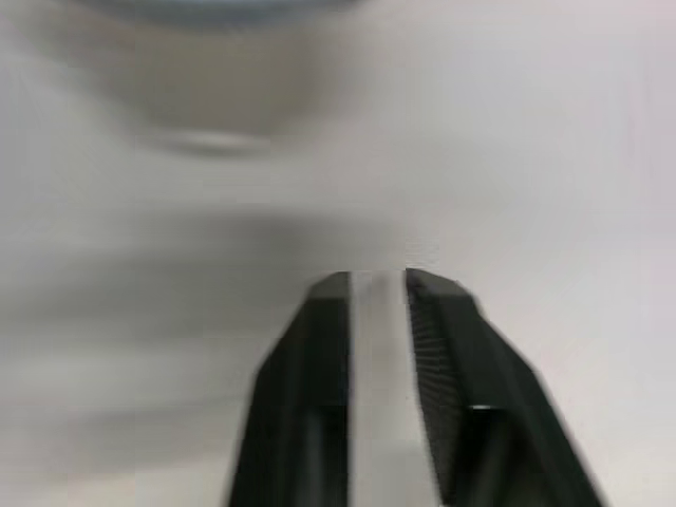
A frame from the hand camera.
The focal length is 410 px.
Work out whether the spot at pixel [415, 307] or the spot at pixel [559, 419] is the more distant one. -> spot at pixel [415, 307]
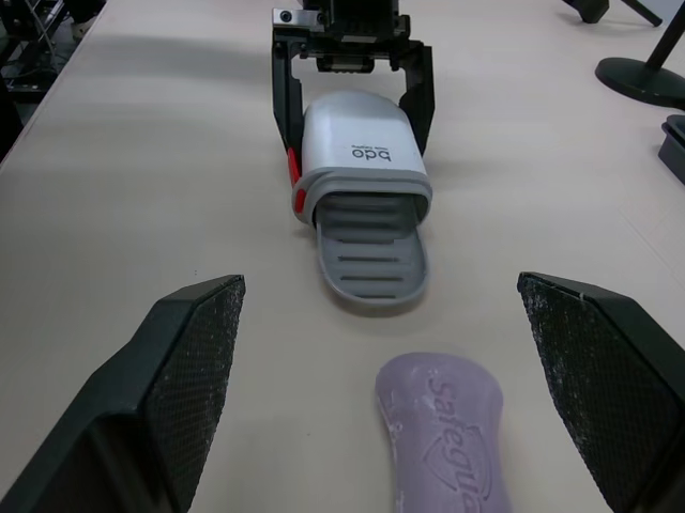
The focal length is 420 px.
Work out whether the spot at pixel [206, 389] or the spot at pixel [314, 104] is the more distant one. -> spot at pixel [314, 104]
